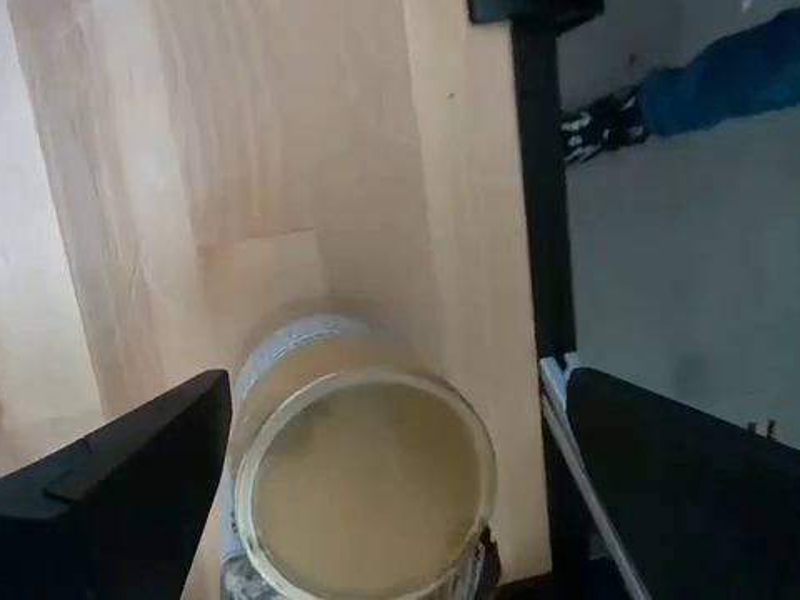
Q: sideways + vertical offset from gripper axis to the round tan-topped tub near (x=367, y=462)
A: 0.2 inches to the left / 0.5 inches down
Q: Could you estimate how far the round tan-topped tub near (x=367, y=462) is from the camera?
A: About 4.4 inches
